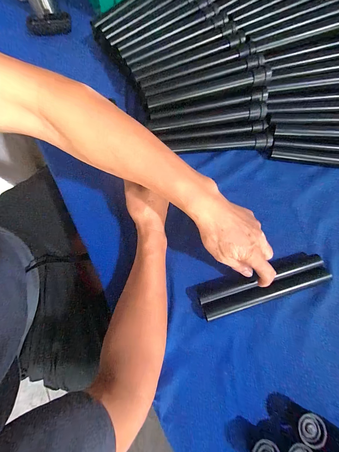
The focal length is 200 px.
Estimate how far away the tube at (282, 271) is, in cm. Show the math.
Edges: (197, 295), (319, 256)
Actual size ≈ 21.7 cm
Size in the image = √((319 − 197)² + (295 − 256)²) = 128 px
Distance from the camera = focal length × actual size ÷ size in the image = 200 × 21.7 ÷ 128 = 33.9 cm
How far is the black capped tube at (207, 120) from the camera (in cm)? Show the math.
Edges: (148, 127), (267, 110)
Actual size ≈ 24.9 cm
Size in the image = √((267 − 148)² + (127 − 110)²) = 120 px
Distance from the camera = focal length × actual size ÷ size in the image = 200 × 24.9 ÷ 120 = 41.5 cm
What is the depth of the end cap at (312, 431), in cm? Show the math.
Edges: (312, 413), (312, 449)
Actual size ≈ 4.6 cm
Size in the image = 449 − 413 = 36 px
Distance from the camera = focal length × actual size ÷ size in the image = 200 × 4.6 ÷ 36 = 25.6 cm
